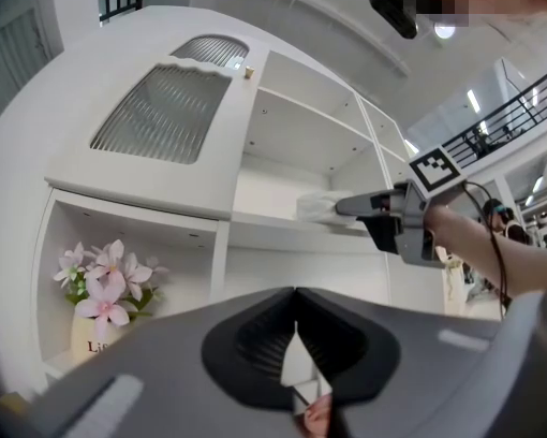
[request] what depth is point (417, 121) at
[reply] about 370.9 cm
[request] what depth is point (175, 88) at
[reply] about 23.0 cm
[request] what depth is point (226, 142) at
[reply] about 22.8 cm
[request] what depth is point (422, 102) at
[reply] about 307.7 cm
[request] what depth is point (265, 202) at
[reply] about 51.0 cm
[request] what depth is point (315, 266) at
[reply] about 49.6 cm
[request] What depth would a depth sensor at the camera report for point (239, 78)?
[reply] about 28.0 cm
